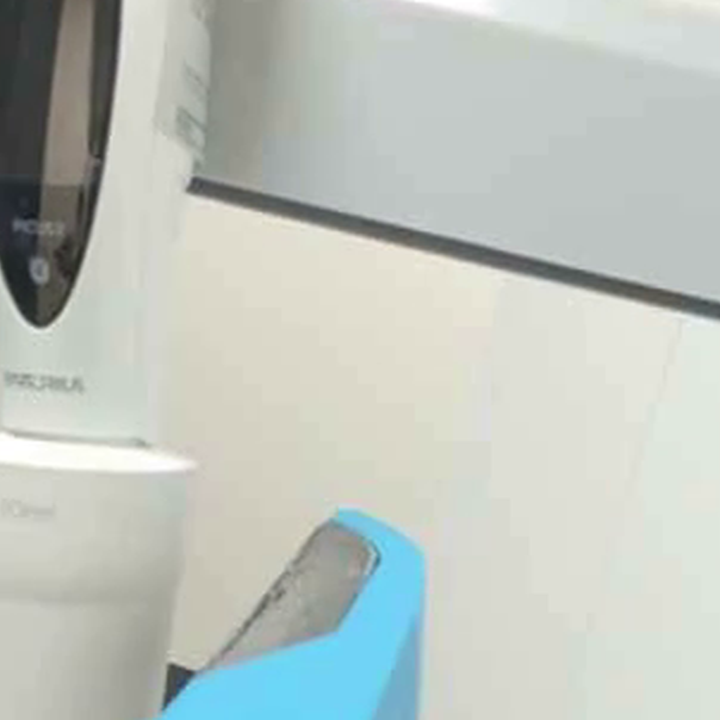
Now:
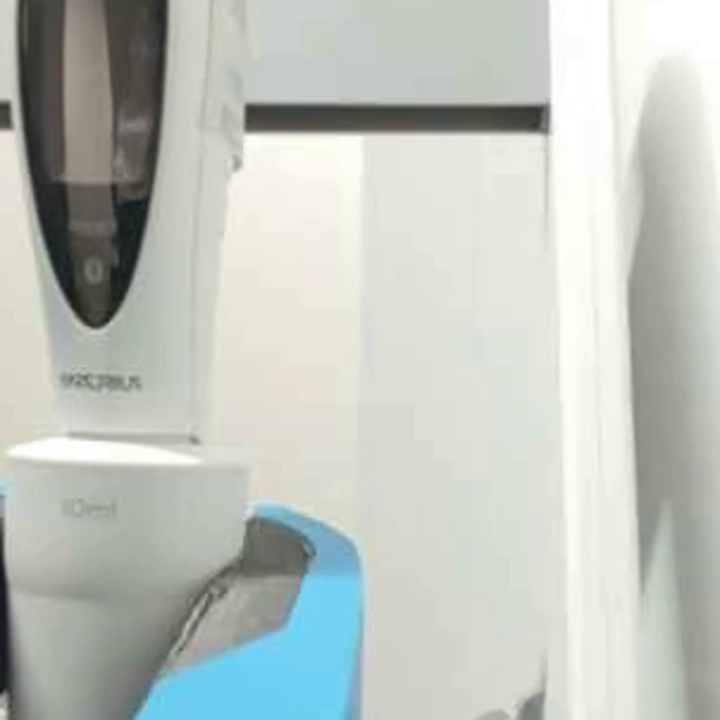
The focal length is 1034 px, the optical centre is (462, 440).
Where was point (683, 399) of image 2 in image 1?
out of view
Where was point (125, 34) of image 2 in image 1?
moved
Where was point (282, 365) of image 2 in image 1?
[396, 263]
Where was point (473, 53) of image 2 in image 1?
out of view
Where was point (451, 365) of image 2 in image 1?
[593, 485]
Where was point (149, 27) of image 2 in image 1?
moved
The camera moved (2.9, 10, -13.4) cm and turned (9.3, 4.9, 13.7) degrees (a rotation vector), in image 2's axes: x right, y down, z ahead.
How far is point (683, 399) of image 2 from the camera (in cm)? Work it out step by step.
Match in image 1: out of view, so can't triangulate
Estimated depth ≈ 34.1 cm
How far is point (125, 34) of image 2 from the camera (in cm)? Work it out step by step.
Match in image 1: it moved, so can't triangulate
Estimated depth ≈ 10.6 cm
